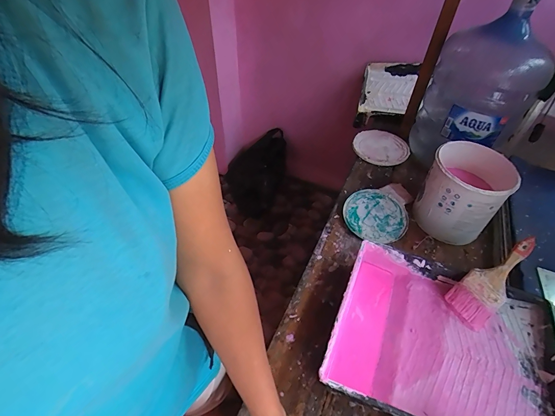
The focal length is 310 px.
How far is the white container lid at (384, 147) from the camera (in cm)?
100.4
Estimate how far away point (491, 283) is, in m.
0.56
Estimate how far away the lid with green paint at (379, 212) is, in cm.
78.4
